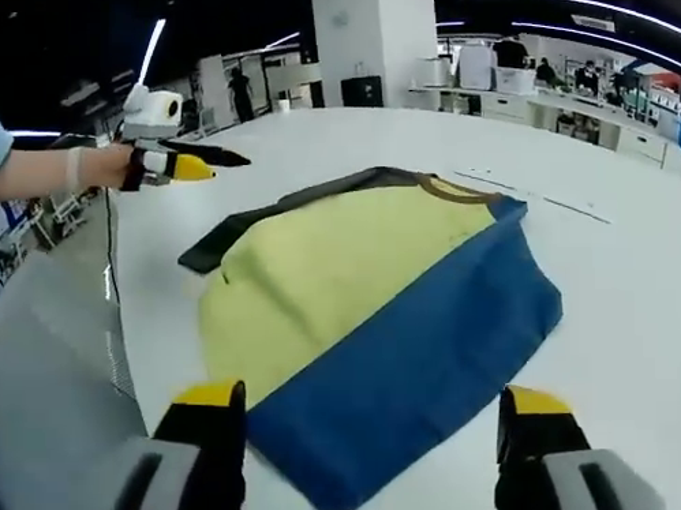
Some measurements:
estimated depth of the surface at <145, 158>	26.7 cm.
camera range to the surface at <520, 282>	22.2 cm.
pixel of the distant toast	No distant toast visible.
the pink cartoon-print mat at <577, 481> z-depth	Pink cartoon-print mat not visible.
